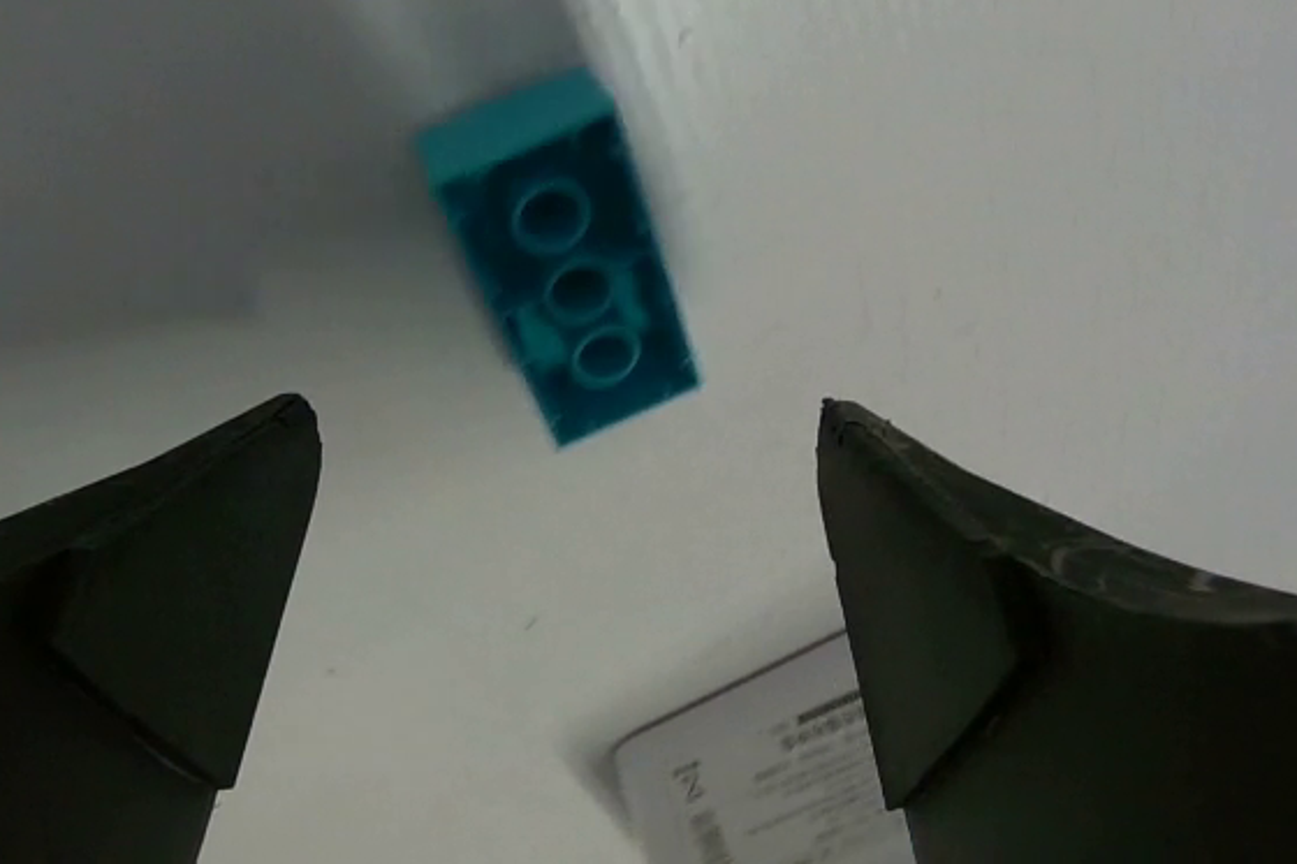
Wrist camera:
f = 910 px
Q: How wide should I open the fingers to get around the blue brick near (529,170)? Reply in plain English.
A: For the blue brick near (529,170), the width is 3.1 cm.
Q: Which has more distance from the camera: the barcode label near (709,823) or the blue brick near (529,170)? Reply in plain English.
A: Of the pair the blue brick near (529,170) and the barcode label near (709,823), the one farther out is the barcode label.
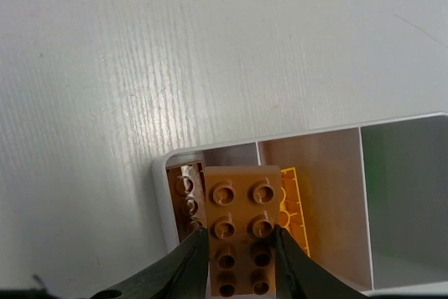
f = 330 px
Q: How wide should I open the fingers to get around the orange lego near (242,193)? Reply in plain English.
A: For the orange lego near (242,193), the width is 2.7 cm.
